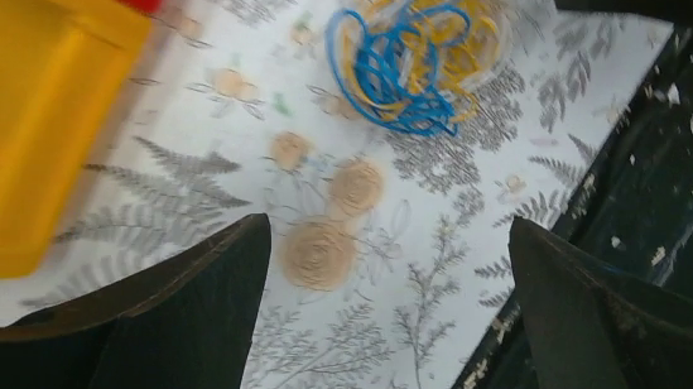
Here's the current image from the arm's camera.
Looking down the gripper's axis, the fingertips are behind the yellow bin located at [71, 41] by 0.068 meters.
Relative to the end effector, the yellow bin located at [71, 41] falls on the left.
